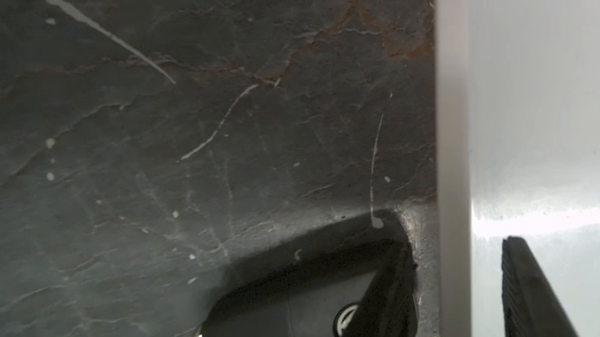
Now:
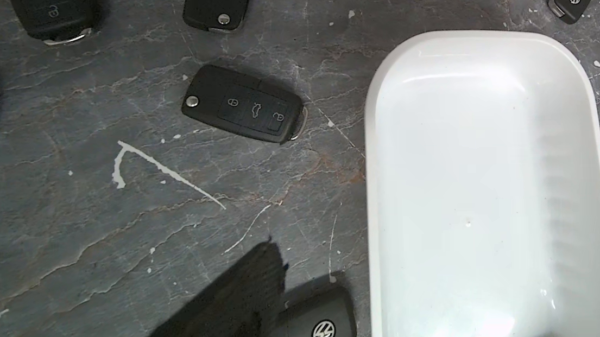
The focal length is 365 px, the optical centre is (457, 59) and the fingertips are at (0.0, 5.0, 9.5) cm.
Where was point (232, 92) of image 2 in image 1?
out of view
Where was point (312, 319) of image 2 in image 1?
[335, 299]
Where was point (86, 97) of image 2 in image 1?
out of view
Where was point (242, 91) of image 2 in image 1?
out of view
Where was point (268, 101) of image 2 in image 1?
out of view
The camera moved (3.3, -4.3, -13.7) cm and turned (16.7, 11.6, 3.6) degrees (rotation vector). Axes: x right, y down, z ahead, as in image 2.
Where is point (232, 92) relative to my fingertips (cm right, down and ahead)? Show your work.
Same point in image 1: out of view, so can't triangulate
Depth by eye ≈ 22.6 cm
Right of the camera = (x − centre x) × depth / focal length = (232 − 457) × 22.6 / 365 = -13.9 cm
Down from the camera = (y − centre y) × depth / focal length = (92 − 59) × 22.6 / 365 = 2.0 cm
Offset = (right, down, depth) − fingertips = (-13.9, 2.0, 22.6) − (0.0, 5.0, 9.5) = (-13.9, -3.0, 13.1) cm
If I closed now, would that point be between the fingertips? no
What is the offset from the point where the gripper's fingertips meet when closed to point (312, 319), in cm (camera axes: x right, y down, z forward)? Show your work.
Same point in image 1: (335, 299)
Lens distortion: small
Without the rotation = (335, 299) rotated by (-16.7, -11.6, -3.6) degrees = (214, 555)
Disparity in y = 555 − 319 = 236 px
Pixels from centre = 555 − 59 = 496 px
Depth = (focal length × move down − pixels from centre × move ahead) / disparity = (365 × (-4.3) − 496 × (-13.7)) / 236 = (-1569.5 − (-6795.2)) / 236 = 5225.7 / 236 = 22.1 cm
Right of the camera ≈ -8.8 cm
Down from the camera ≈ 14.8 cm
Offset = (right, down, depth) − fingertips = (-8.8, 14.8, 22.1) − (0.0, 5.0, 9.5) = (-8.8, 9.8, 12.6) cm
If I closed now, would that point be between the fingertips? no
